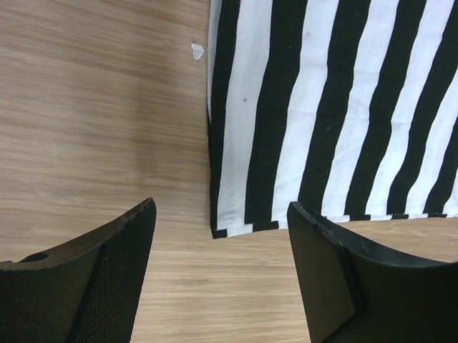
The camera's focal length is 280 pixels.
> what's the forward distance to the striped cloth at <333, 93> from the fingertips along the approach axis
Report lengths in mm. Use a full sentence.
Looking down the gripper's axis, the fingertips are behind the striped cloth at <333, 93> by 61 millimeters.
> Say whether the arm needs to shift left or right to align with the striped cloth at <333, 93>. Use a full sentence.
In the photo, the striped cloth at <333, 93> is found to the right of the gripper.
